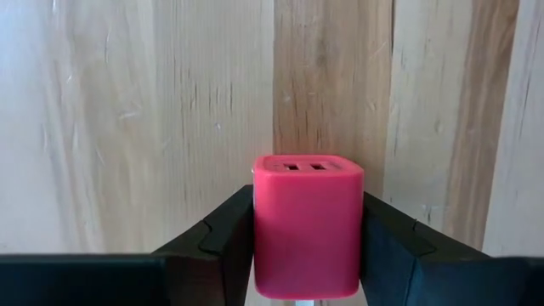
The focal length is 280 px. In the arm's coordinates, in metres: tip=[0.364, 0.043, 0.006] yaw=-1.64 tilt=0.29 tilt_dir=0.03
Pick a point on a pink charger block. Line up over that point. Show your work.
Pink charger block: pixel (308, 185)
Going straight down, the gripper lands at: (299, 203)
Offset right in the picture ≈ 0.001 m
Offset up in the picture ≈ 0.012 m
Picture right, in the arm's axes = (cos(yaw), sin(yaw)) = (cos(-1.64), sin(-1.64)) = (-0.069, -0.998)
Picture up, in the arm's axes = (-sin(yaw), cos(yaw)) = (0.998, -0.069)
Move = offset right × picture right + offset up × picture up = 0.001 × (-0.069, -0.998) + 0.012 × (0.998, -0.069) = (0.012, -0.002) m
New position = tip + move = (0.364, 0.043) + (0.012, -0.002) = (0.376, 0.041) m
Distance to move = √(0.012² + (-0.002)²) = 0.012 m
Already lined up (within 0.02 m)? 0.012 < 0.02, so yes
